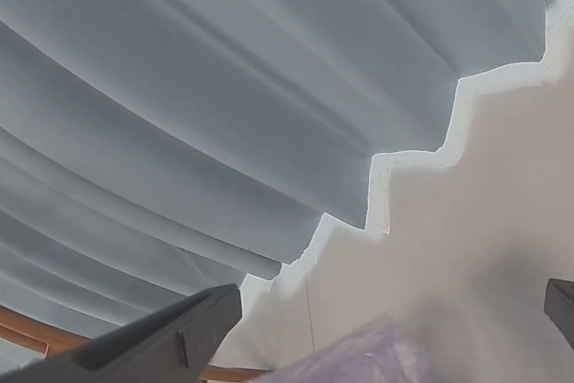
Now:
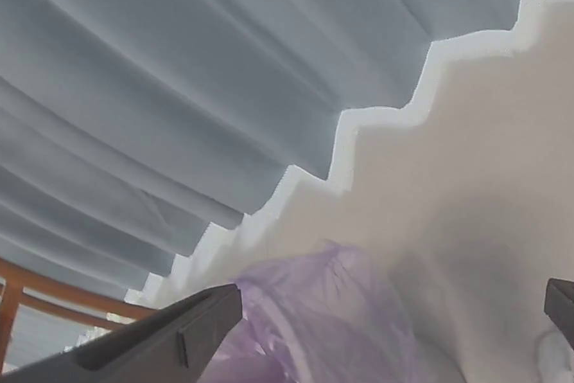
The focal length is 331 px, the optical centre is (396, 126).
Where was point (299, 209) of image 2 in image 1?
[335, 257]
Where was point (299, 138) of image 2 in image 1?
[332, 186]
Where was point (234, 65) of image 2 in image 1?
[261, 121]
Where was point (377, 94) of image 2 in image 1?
[407, 137]
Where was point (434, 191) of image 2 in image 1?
[475, 234]
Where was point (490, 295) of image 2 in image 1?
[541, 338]
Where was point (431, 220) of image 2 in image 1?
[474, 264]
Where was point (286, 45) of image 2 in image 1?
[312, 96]
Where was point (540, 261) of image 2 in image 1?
out of view
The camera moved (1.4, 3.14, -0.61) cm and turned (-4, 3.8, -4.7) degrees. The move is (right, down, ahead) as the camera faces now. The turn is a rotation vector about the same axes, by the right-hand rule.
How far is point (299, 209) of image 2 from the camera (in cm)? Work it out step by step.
Match in image 1: (335, 257)
Lens distortion: too large to triangulate
Depth ≈ 58.2 cm
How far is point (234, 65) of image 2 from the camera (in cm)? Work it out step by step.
Match in image 1: (261, 121)
Lens distortion: too large to triangulate
Depth ≈ 43.5 cm
